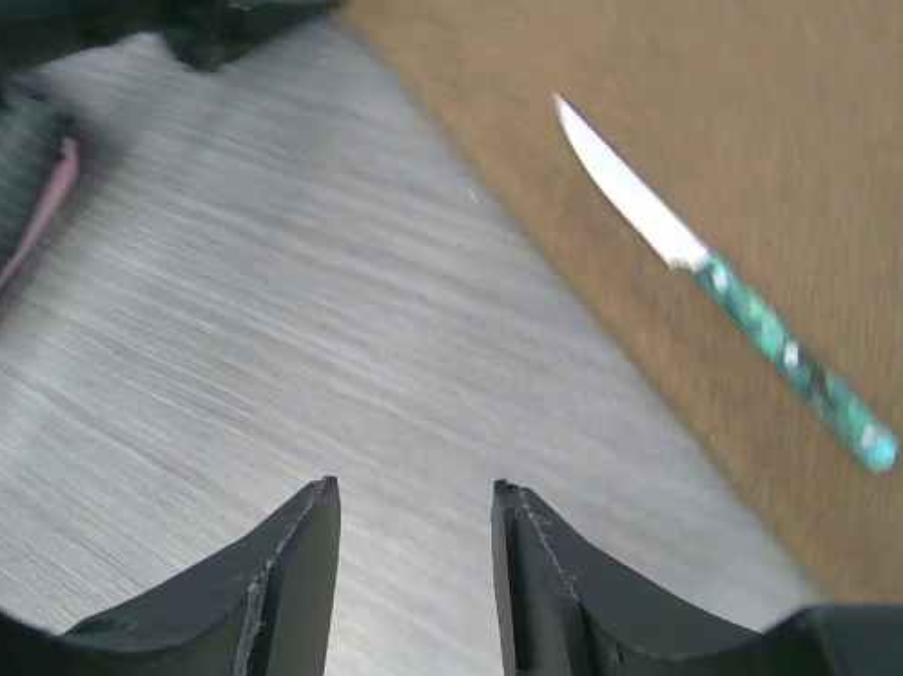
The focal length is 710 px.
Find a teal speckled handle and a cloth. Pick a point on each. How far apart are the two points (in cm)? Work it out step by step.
Teal speckled handle: at (824, 392), depth ~ 29.3 cm
Cloth: at (820, 129), depth ~ 32.2 cm
Offset across the image ~ 12.2 cm
Depth offset = 32.2 - 29.3 = 2.9 cm
Straight-line distance = sqrt(offset across the image**2 + depth offset**2) = sqrt(12.2**2 + 2.9**2) = 12.5 cm
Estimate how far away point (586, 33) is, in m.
0.372
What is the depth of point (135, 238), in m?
0.451
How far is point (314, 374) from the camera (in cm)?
38.7
